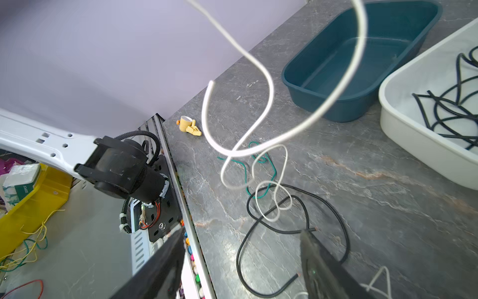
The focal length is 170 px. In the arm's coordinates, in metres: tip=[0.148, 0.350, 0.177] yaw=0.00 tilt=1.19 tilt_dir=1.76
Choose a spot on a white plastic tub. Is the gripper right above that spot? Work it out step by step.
White plastic tub: at (429, 73)
Going straight down, the gripper lands at: (294, 266)
Gap right in the picture ~ 0.240 m
Gap up in the picture ~ 0.204 m
Picture right, in the arm's axes = (cos(yaw), sin(yaw)) = (cos(0.00), sin(0.00)) = (1.000, 0.000)
Picture up, in the arm's axes = (-sin(yaw), cos(yaw)) = (0.000, 1.000)
Move = gap right * picture right + gap up * picture up = 0.240 * (1.000, 0.000) + 0.204 * (0.000, 1.000) = (0.240, 0.204) m
Goal = tip + move = (0.148, 0.350) + (0.240, 0.204) = (0.388, 0.554) m
Length of the move = sqrt(0.240**2 + 0.204**2) = 0.315 m
Lined up (within 0.02 m)? 0.315 >= 0.02, so no
